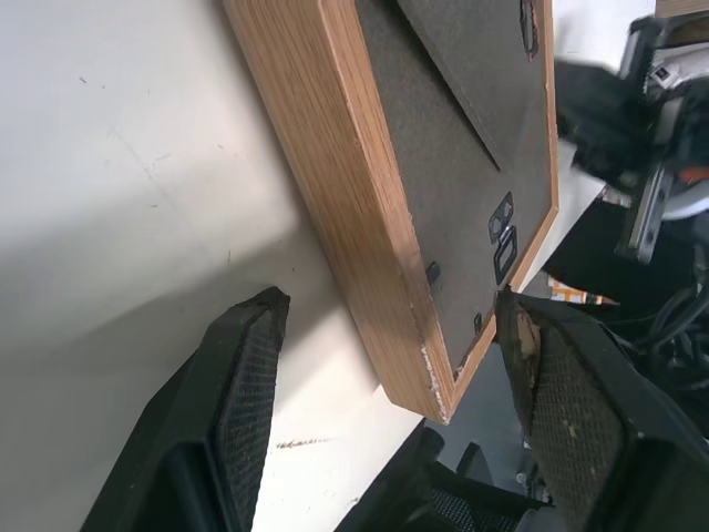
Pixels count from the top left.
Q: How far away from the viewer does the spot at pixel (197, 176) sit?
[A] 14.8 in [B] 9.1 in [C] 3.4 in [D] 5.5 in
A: [C]
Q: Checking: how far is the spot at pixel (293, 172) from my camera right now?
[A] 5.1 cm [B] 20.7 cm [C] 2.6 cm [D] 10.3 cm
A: [D]
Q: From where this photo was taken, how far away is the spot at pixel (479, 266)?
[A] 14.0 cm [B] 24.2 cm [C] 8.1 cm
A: [A]
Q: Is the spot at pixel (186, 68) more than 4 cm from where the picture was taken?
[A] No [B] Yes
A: [B]
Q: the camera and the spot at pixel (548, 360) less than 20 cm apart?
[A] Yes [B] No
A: [A]
